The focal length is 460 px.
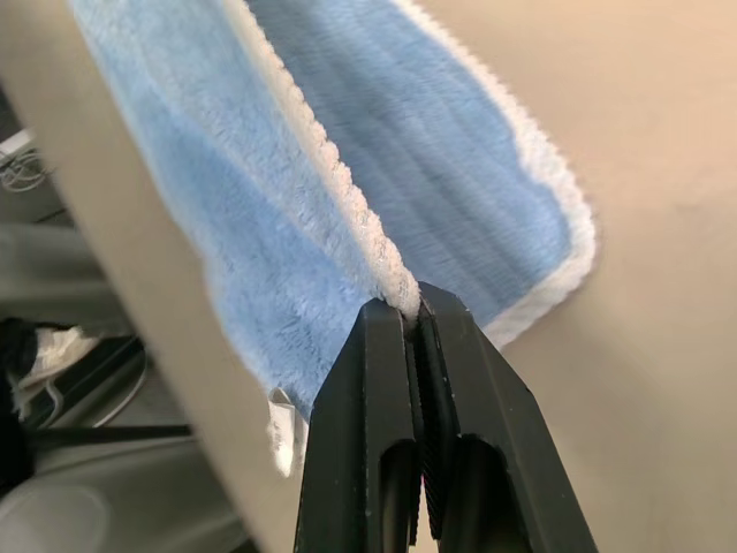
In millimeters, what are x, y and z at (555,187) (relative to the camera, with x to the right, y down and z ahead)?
(63, -29, 147)

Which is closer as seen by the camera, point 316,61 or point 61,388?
point 316,61

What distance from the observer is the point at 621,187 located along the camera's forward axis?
14.6cm

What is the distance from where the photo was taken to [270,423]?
0.451 ft

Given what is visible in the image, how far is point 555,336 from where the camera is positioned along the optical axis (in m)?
0.13

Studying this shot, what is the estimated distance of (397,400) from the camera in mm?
62

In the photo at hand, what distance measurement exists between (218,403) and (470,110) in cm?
13.3

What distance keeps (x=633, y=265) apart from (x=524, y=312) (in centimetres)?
3.7

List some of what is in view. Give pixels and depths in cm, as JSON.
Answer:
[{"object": "small white tag", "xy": [282, 430], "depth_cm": 13.3}]

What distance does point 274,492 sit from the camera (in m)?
0.14

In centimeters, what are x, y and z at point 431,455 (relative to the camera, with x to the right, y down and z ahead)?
(1.0, 2.6, 6.6)

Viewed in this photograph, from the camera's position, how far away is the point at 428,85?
168mm

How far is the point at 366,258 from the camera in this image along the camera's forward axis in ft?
0.29

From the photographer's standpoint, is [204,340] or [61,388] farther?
[61,388]

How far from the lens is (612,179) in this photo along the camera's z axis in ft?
0.48

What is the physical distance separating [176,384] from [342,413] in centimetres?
10.8

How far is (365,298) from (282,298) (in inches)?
1.31
